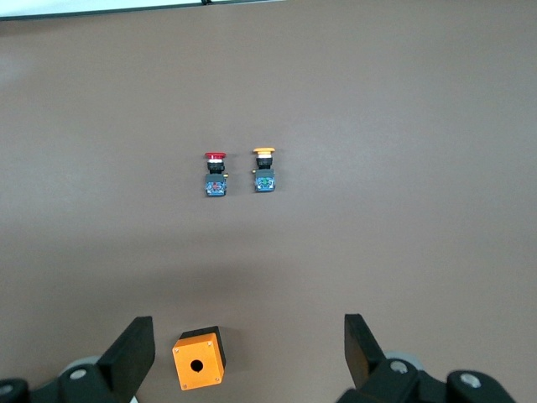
> For my lab report, what is the width of the orange box?
(1) 148 millimetres (2) 82 millimetres (3) 268 millimetres (4) 45 millimetres
2
